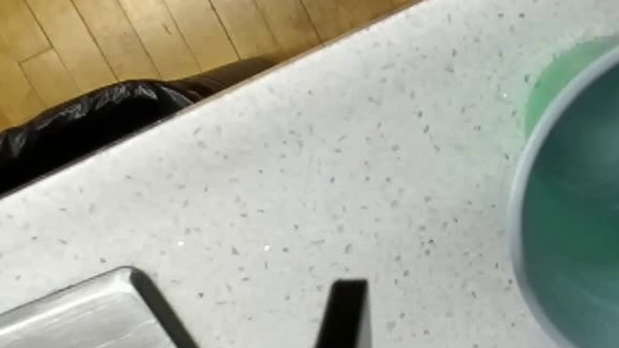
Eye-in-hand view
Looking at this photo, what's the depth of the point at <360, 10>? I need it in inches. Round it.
46 inches
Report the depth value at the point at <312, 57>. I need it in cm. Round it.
30 centimeters
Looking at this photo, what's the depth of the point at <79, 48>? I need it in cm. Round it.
126 centimeters
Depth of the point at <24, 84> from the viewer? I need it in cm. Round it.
128 centimeters
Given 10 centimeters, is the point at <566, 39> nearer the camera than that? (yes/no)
no
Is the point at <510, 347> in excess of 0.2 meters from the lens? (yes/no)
yes
